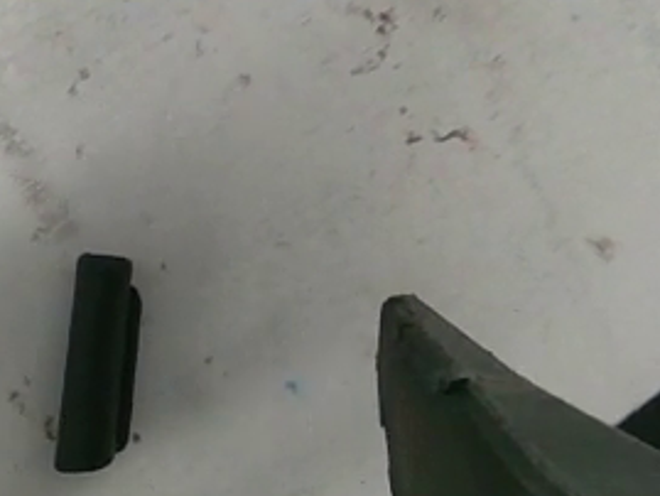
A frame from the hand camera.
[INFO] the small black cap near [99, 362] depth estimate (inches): 8.2
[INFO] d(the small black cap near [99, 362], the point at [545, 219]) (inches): 4.1
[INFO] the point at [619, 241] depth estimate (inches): 9.8
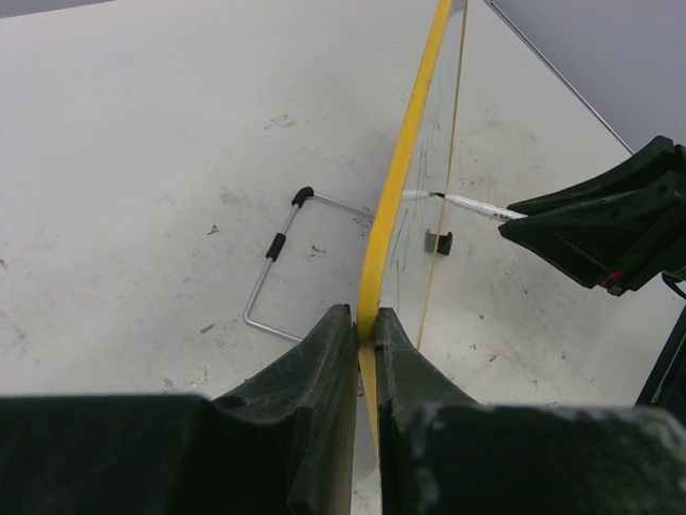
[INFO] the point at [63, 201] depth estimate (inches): 15.7
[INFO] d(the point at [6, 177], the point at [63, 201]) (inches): 1.8
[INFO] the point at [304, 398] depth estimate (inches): 3.0
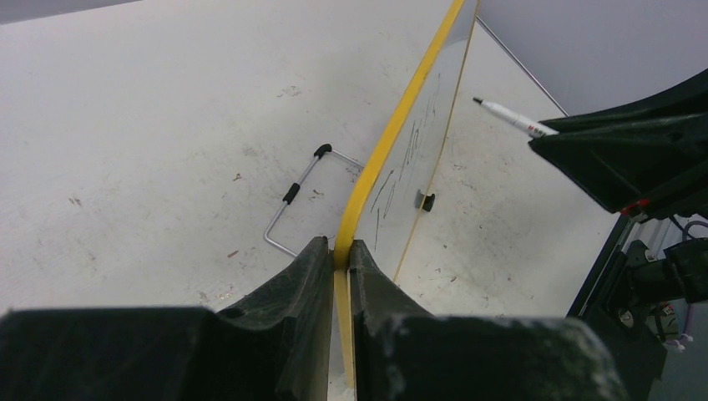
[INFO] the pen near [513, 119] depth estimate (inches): 10.6
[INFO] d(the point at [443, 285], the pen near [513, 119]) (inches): 10.1
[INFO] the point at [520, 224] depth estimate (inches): 22.2
